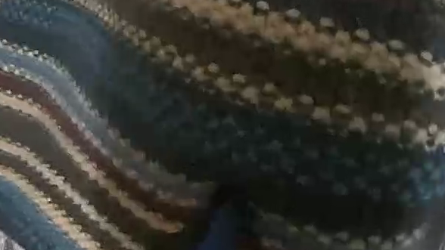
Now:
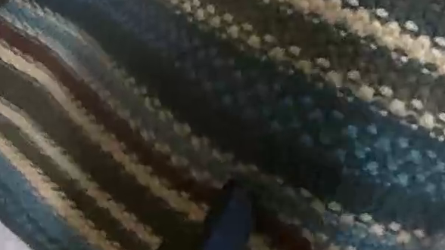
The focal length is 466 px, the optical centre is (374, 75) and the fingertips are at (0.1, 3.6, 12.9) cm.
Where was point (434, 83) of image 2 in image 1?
[360, 82]
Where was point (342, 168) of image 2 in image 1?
[303, 189]
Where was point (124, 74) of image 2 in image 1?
[90, 105]
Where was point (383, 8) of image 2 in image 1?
[294, 8]
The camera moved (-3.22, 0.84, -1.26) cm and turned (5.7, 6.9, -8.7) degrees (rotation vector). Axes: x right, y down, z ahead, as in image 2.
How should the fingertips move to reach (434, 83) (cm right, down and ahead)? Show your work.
Match in image 1: (360, 82)
Lens distortion: small
With the camera's turn undone = (360, 82) rotated by (-5.7, -6.9, 8.7) degrees = (299, 122)
Shift in x = 299 − 434 = -135 px
Pixels from centre = 299 − 374 = -75 px
Depth = (focal length × move right − pixels from centre × move ahead) ÷ shift = (466 × (-3.22) − (-75) × (-1.26)) ÷ (-135) = (-1500.52 − 94.5) ÷ (-135) = -1595.02 ÷ (-135) = 11.8 cm
Right of the camera = (x − centre x) × depth ÷ focal length = (434 − 374) × 11.8 ÷ 466 = 1.5 cm
Down from the camera = (y − centre y) × depth ÷ focal length = (83 − 75) × 11.8 ÷ 466 = 0.2 cm
From the fingertips = (right, down, depth) − fingertips = (1.5, 0.2, 11.8) − (0.1, 3.6, 12.9) = (1.4, -3.4, -1.1) cm
Between the fingers? no
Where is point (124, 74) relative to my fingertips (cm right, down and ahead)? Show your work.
Match in image 1: (90, 105)
Lens distortion: too large to triangulate
Estimated depth ≈ 14.9 cm
Right of the camera ≈ -8.9 cm
Down from the camera ≈ 0.0 cm
From the fingertips = (right, down, depth) − fingertips = (-8.9, 0.0, 14.9) − (0.1, 3.6, 12.9) = (-9.0, -3.6, 2.0) cm
Between the fingers? no
